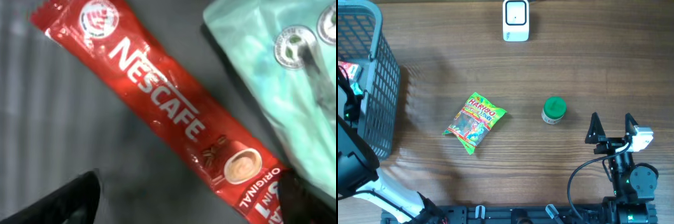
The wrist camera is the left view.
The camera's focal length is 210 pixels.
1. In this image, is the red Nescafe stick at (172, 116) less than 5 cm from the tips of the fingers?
Yes
